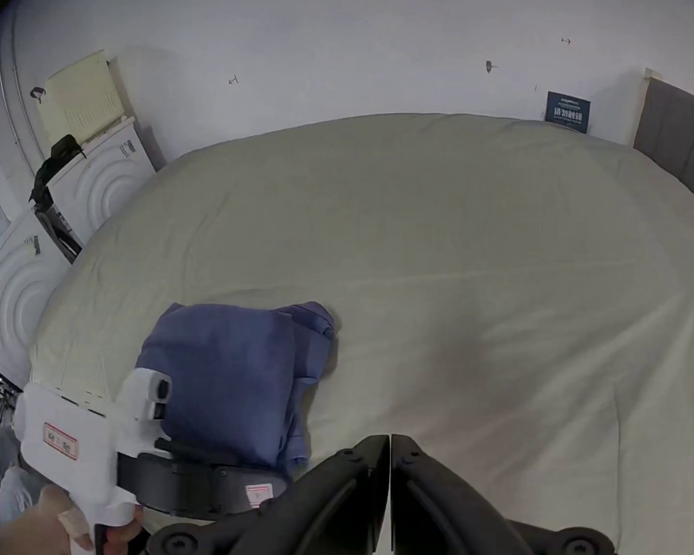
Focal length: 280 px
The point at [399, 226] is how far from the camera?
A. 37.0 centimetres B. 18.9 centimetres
A.
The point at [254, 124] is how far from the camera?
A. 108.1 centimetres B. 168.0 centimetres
A.
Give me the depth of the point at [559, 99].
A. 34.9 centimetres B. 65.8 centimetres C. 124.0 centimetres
B.
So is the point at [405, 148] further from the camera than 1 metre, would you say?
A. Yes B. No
B.
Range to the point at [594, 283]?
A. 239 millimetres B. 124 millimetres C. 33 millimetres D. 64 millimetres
A.
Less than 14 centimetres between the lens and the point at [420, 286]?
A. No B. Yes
A.
